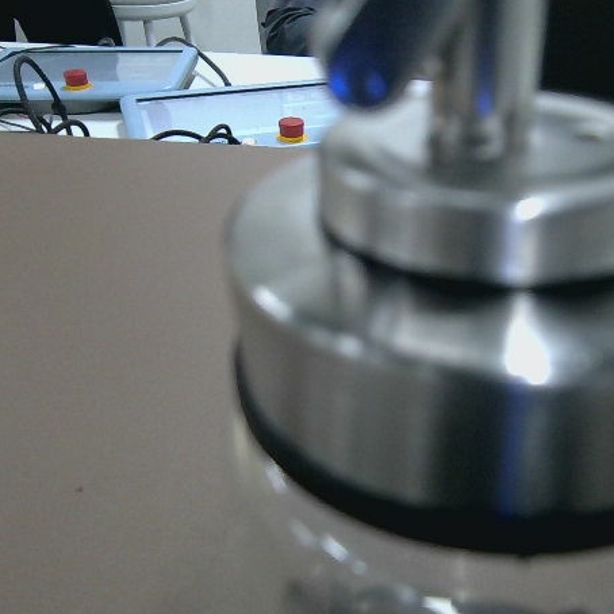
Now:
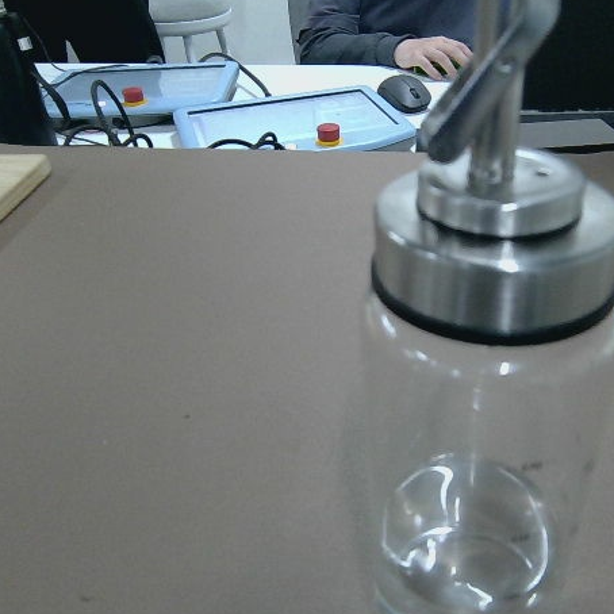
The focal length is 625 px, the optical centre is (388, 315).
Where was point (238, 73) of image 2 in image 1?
[197, 60]
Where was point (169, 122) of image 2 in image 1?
[116, 109]
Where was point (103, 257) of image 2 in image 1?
[1, 268]
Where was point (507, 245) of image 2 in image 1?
moved
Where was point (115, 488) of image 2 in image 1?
out of view
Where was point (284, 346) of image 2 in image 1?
[216, 391]
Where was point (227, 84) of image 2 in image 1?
[183, 71]
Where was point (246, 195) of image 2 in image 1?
[187, 196]
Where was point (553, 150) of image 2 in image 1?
hidden
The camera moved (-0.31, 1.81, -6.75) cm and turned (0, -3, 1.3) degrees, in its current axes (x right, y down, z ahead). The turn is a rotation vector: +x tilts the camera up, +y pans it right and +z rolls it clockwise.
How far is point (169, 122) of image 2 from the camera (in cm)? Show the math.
Same point in image 1: (116, 109)
Lens distortion: small
With the camera's turn undone = (116, 109) rotated by (0, 3, -1.3) degrees = (150, 119)
Disparity in x = 150 - 169 = -19 px
Pixels from centre = 150 - 388 = -238 px
Depth = (focal length · move right - pixels from centre · move ahead) / disparity = (625 · (-0.31) - (-238) · (-6.75)) / (-19) = (-193.75 - 1606.5) / (-19) = -1800.25 / (-19) = 94.8 cm
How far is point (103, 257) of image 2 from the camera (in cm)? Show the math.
Same point in image 1: (1, 268)
Lens distortion: small
With the camera's turn undone = (1, 268) rotated by (0, 3, -1.3) degrees = (44, 278)
Disparity in x = 44 - 103 = -59 px
Pixels from centre = 44 - 388 = -344 px
Depth = (focal length · move right - pixels from centre · move ahead) / disparity = (625 · (-0.31) - (-344) · (-6.75)) / (-59) = (-193.75 - 2322) / (-59) = -2515.75 / (-59) = 42.6 cm
